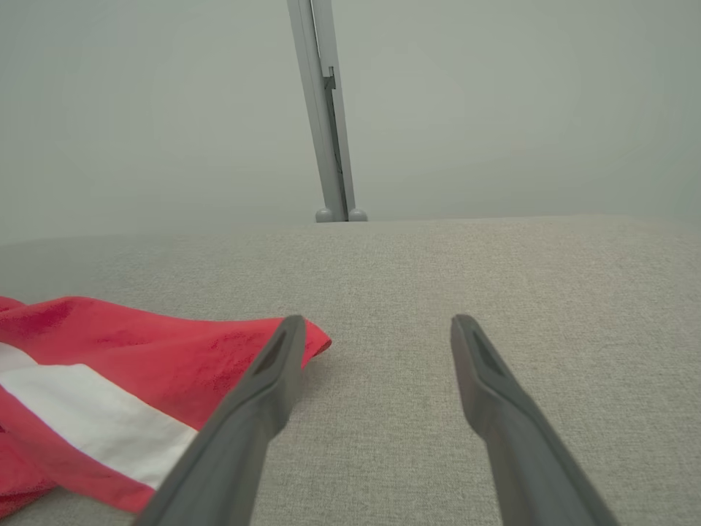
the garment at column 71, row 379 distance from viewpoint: 19.8 cm
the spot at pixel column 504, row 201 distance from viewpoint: 71.8 cm
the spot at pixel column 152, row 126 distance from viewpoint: 75.6 cm
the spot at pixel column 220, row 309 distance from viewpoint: 31.8 cm
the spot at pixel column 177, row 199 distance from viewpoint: 84.3 cm
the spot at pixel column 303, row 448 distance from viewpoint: 20.3 cm
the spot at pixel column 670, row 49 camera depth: 53.5 cm
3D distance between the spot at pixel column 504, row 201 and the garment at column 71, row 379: 72.0 cm
